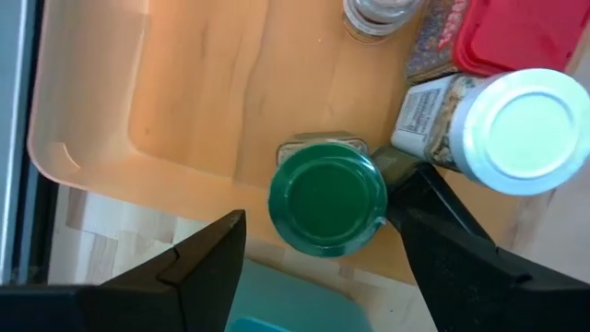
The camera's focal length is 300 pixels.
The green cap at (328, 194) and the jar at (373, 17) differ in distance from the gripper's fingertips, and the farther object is the jar.
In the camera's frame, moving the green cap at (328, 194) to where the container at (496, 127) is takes 5.7 centimetres to the right, 2.3 centimetres up and 0.5 centimetres back.
